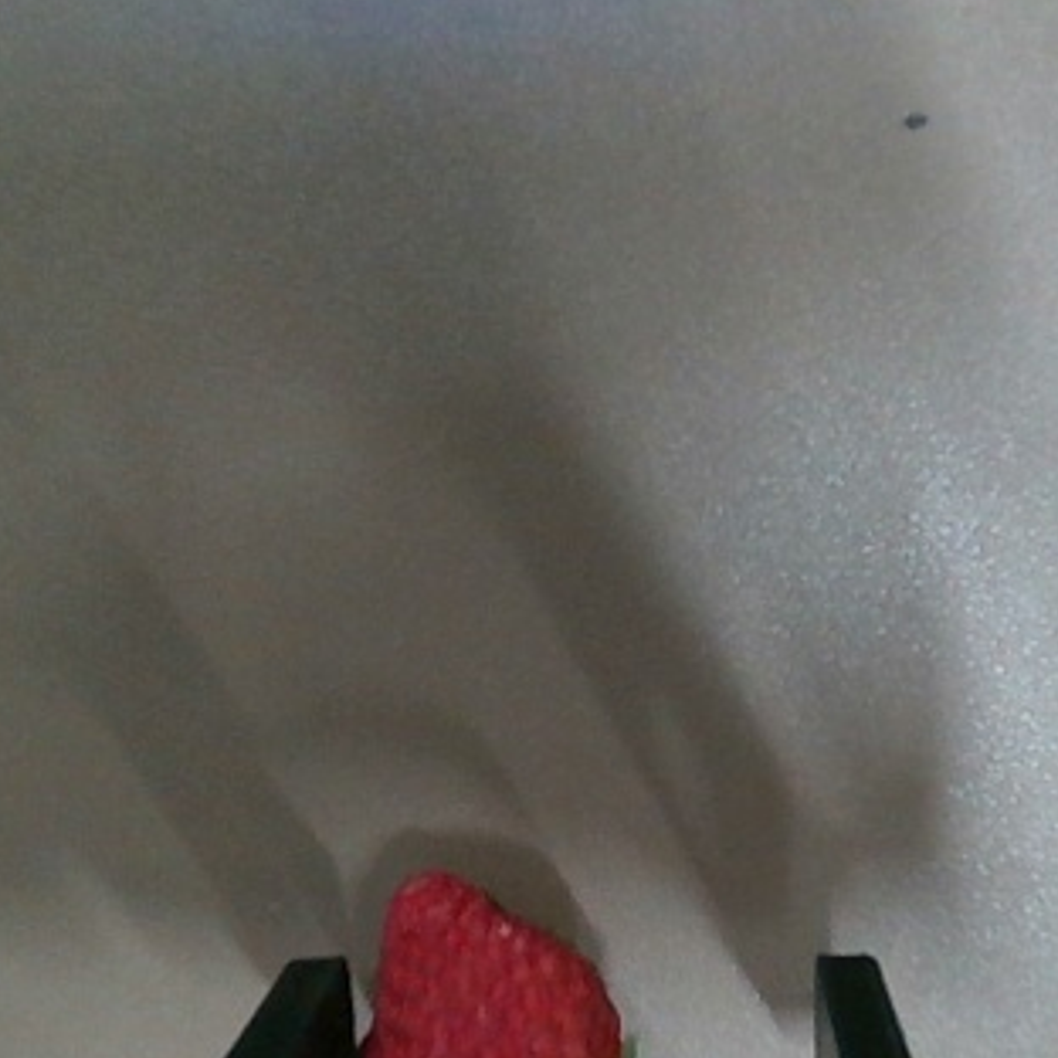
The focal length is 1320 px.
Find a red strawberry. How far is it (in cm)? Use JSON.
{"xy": [496, 1025], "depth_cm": 14.2}
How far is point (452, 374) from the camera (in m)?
0.152
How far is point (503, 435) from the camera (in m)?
0.154
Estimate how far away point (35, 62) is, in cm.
14.6
